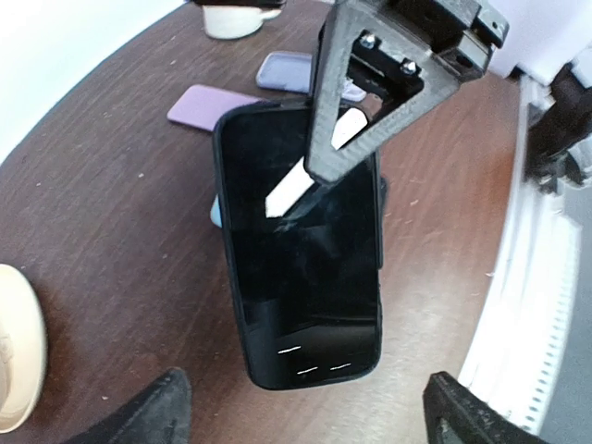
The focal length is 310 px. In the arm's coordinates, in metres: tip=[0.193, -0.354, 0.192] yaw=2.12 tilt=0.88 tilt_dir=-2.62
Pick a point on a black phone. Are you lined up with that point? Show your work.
Black phone: at (302, 267)
Spot straight below the gripper: (302, 385)
Error right in the picture ~ -0.001 m
Error up in the picture ~ 0.056 m
Picture right, in the arm's axes = (cos(yaw), sin(yaw)) = (cos(2.12), sin(2.12)) = (-0.522, 0.853)
Picture up, in the arm's axes = (-sin(yaw), cos(yaw)) = (-0.853, -0.522)
Move = error right * picture right + error up * picture up = -0.001 * (-0.522, 0.853) + 0.056 * (-0.853, -0.522) = (-0.047, -0.030) m
Target = tip + move = (0.193, -0.354) + (-0.047, -0.030) = (0.146, -0.384) m
Distance to move = sqrt((-0.047)**2 + (-0.030)**2) = 0.056 m
Lined up (within 0.02 m)? 0.056 >= 0.02, so no
